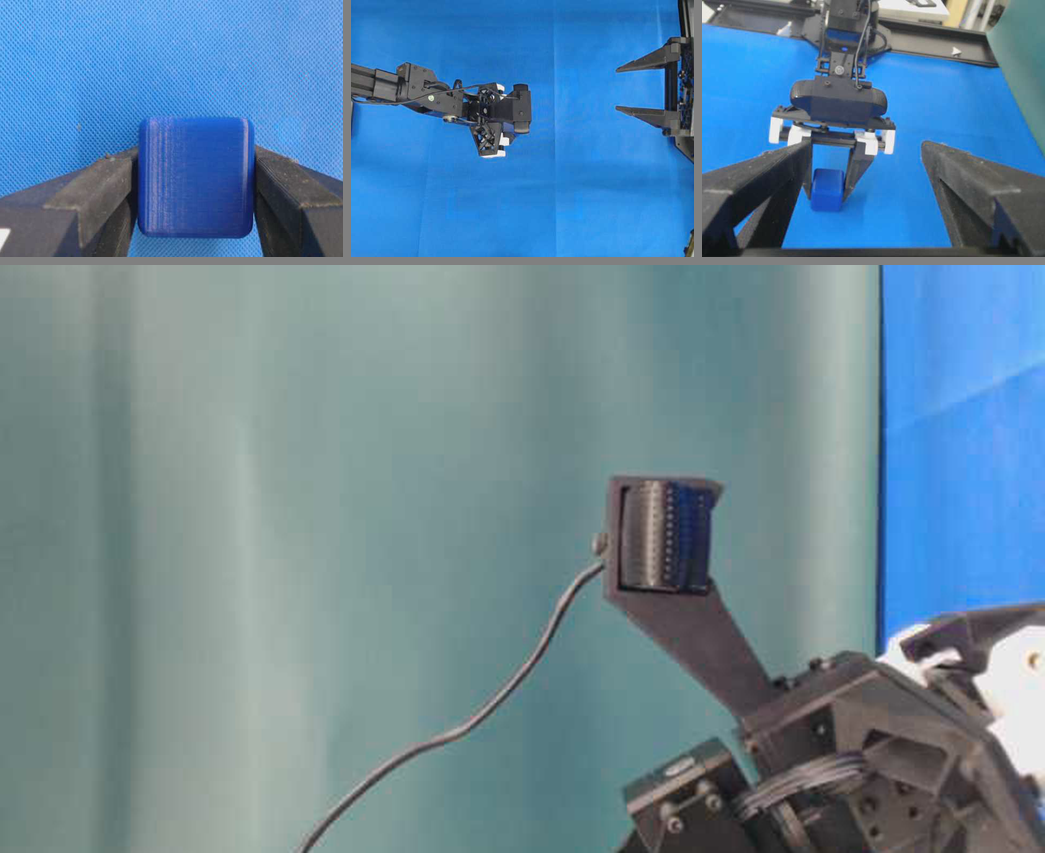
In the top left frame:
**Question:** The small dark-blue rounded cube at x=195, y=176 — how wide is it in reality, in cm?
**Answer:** 3.8 cm

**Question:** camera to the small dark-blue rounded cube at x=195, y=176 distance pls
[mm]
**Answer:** 130 mm

